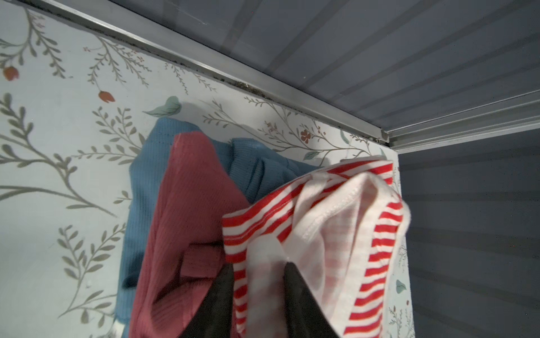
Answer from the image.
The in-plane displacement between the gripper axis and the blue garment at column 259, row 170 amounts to 0.1 in to the left and 0.5 in up.
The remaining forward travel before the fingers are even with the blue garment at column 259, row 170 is 3.1 in.
